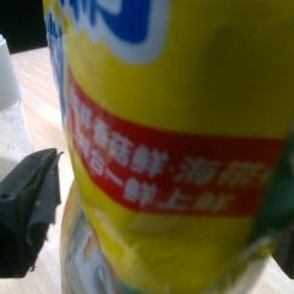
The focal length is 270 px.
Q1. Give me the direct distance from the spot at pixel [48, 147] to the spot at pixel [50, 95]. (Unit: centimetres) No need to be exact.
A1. approx. 11 centimetres

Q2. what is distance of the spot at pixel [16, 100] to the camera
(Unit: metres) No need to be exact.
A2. approx. 0.15 metres

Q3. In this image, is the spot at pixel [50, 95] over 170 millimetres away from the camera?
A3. yes

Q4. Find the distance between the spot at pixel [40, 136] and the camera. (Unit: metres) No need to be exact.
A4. approx. 0.24 metres

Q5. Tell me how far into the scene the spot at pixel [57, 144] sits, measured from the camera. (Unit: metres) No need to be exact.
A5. approx. 0.23 metres

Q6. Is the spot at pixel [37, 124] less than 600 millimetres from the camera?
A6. yes

